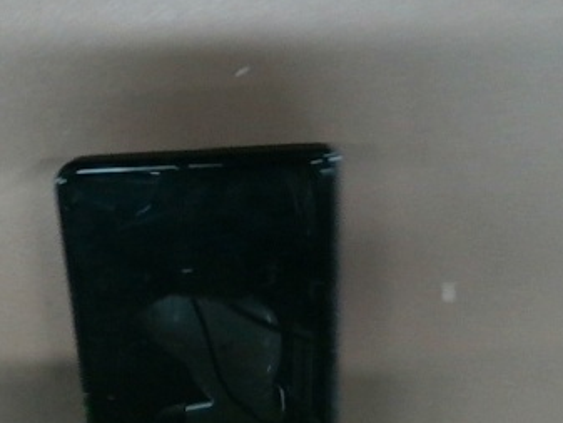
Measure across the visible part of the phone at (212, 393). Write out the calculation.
True size ~ 6.5 cm
Edges: (84, 393), (334, 393)
Size in the image = 334 - 84 = 250 px
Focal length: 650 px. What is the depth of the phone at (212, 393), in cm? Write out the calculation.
Depth = focal length * true size / size in the image = 650 * 6.5 / 250 = 16.9 cm
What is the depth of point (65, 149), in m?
0.17
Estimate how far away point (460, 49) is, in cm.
15.8
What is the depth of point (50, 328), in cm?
18.6
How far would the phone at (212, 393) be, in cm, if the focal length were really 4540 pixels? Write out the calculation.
Depth = focal length * true size / size in the image = 4540 * 6.5 / 250 = 118.0 cm
